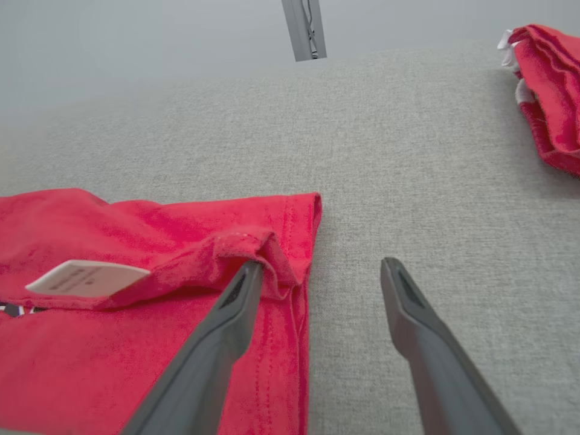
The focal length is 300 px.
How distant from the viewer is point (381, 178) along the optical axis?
0.18 m

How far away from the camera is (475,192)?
159 mm

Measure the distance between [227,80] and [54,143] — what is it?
0.20m

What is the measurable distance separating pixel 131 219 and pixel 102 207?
2.7 centimetres

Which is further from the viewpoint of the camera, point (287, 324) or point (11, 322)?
point (11, 322)

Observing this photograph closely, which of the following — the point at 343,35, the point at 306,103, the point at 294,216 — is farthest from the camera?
the point at 343,35

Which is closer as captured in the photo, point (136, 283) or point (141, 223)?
point (136, 283)

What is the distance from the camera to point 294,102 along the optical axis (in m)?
0.27

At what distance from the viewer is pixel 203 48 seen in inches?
25.25

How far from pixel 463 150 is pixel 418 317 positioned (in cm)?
14.7

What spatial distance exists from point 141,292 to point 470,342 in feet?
0.48

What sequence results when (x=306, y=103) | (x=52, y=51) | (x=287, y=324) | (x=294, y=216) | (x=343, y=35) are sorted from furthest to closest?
(x=52, y=51) > (x=343, y=35) > (x=306, y=103) > (x=294, y=216) > (x=287, y=324)

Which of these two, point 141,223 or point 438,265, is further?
point 141,223

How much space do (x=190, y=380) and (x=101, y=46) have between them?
84.5cm

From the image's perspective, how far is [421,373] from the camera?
0.225 feet

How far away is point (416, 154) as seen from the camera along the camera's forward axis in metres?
0.19

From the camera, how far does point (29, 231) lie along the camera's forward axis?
0.19 metres

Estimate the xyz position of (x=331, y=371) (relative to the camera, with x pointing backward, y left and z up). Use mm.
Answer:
(-125, -18, -65)

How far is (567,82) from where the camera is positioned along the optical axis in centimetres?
13.7

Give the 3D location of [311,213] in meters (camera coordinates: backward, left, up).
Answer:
(-0.157, -0.011, 0.002)

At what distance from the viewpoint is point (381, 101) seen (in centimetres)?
24.1

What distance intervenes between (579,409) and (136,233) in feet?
0.71

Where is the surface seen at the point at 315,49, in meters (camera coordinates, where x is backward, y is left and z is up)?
(-0.609, -0.053, 0.349)
